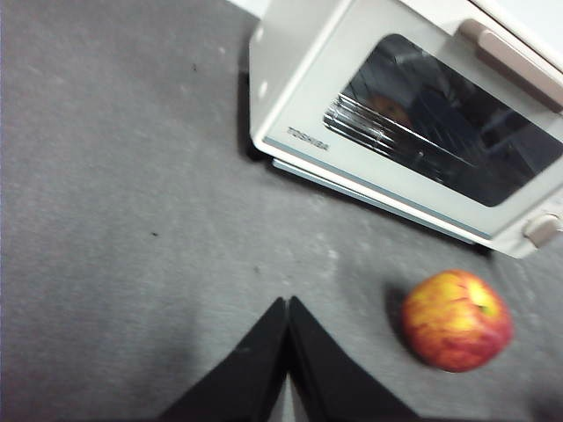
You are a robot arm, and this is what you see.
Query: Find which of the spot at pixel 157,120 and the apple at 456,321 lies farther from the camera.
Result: the spot at pixel 157,120
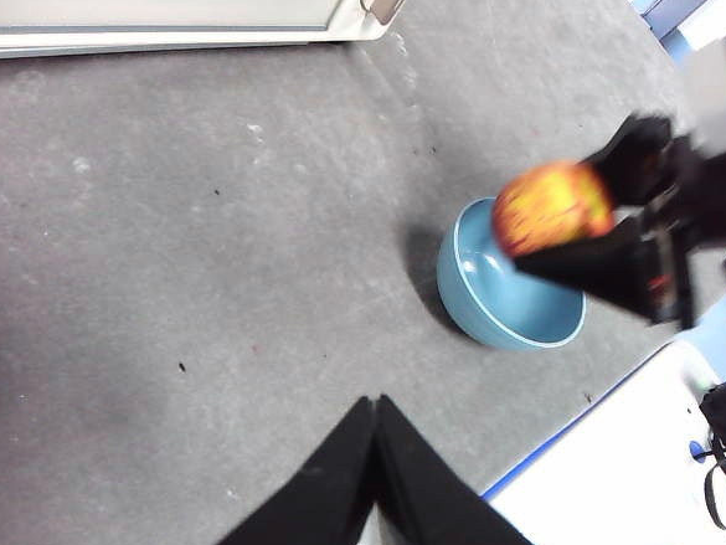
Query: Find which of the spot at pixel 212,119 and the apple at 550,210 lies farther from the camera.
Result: the spot at pixel 212,119
